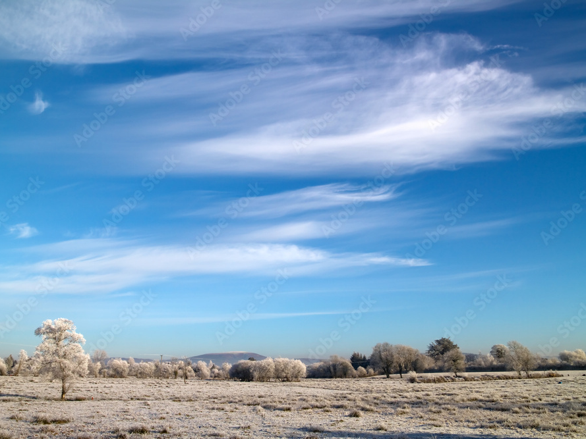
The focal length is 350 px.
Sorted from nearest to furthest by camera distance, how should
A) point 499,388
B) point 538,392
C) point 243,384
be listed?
1. point 538,392
2. point 499,388
3. point 243,384

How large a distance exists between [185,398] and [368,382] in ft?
163

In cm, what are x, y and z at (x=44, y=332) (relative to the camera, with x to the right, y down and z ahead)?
(-2433, 1099, 3400)

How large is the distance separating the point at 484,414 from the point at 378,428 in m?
8.95

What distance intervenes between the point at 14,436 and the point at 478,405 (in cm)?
3023

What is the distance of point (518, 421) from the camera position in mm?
20543

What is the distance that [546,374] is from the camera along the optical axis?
69.9 metres

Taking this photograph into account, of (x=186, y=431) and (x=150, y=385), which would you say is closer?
(x=186, y=431)

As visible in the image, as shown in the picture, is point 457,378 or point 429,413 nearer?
point 429,413

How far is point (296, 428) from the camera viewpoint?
65.7 ft

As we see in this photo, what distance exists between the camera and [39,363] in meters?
32.9

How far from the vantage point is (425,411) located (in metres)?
26.6

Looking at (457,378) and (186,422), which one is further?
(457,378)

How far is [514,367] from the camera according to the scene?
251 feet

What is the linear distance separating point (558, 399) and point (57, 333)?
44844 millimetres

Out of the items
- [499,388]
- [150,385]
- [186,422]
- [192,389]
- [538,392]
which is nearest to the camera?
[186,422]

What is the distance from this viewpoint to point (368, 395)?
3818 centimetres

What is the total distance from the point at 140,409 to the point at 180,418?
23.3 feet

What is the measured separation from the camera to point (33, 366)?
32.6 m

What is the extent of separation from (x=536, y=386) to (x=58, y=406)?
53464 mm

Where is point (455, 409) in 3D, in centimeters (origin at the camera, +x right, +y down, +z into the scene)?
(1183, 1387, 2604)

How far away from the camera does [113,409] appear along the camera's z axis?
28.0 m

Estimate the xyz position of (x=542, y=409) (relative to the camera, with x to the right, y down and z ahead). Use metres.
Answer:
(16.84, 12.84, 24.32)
